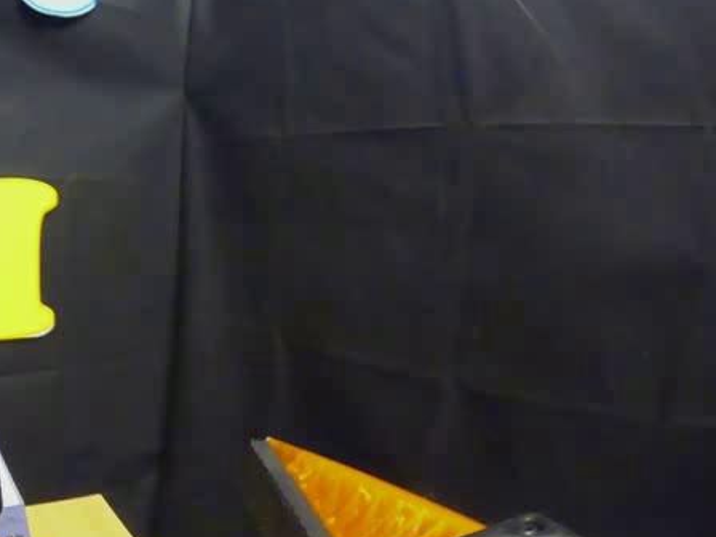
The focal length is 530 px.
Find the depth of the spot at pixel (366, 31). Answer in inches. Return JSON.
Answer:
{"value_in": 25.9}
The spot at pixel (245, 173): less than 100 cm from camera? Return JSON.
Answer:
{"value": true}
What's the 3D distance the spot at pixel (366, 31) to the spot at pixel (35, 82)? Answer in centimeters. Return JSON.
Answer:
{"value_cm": 52.1}
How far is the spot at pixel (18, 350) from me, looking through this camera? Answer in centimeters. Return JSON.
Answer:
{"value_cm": 64.3}
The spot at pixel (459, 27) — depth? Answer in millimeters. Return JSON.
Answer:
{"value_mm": 587}
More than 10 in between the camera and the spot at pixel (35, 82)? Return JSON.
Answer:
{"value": true}
